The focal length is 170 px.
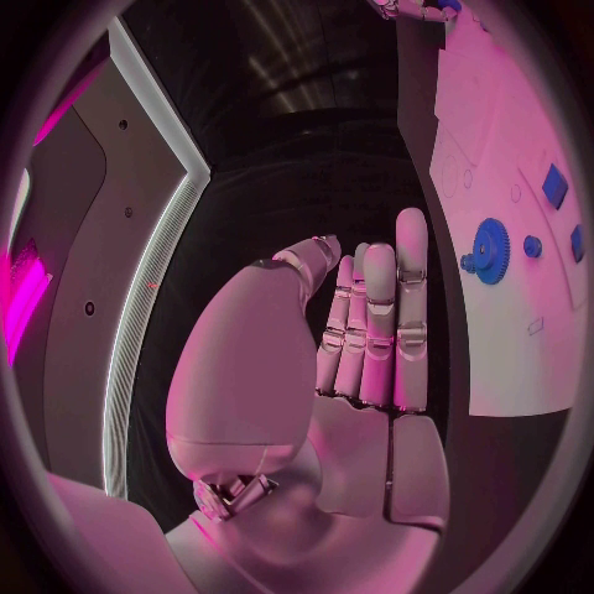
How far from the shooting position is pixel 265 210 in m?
0.977

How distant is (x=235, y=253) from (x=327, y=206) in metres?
0.570

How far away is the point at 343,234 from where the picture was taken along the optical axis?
75.3 centimetres

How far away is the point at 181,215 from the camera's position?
1.271 metres

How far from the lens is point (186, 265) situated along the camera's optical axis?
111.5 centimetres

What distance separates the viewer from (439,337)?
1.483 feet

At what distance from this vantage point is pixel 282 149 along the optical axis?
1.135 metres

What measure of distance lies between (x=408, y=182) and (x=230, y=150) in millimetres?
1593

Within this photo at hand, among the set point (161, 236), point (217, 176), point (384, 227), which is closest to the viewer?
point (384, 227)

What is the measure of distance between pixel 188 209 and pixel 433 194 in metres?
1.788

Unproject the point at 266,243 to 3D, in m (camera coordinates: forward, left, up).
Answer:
(0.894, 0.178, 0.240)

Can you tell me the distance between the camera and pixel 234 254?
37.67 inches

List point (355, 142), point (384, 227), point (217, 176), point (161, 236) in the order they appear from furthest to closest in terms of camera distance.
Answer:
point (217, 176)
point (161, 236)
point (355, 142)
point (384, 227)

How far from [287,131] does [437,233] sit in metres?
1.372

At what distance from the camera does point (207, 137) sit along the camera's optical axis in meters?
1.302

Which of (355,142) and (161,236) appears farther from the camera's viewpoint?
(161,236)

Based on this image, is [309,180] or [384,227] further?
[309,180]

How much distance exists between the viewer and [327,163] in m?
0.926

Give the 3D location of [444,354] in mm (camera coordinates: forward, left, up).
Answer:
(426, -489, -153)

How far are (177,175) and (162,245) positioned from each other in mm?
616

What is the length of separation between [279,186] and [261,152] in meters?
0.509

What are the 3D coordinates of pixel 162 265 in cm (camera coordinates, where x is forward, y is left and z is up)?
(115.1, 116.8, 22.2)
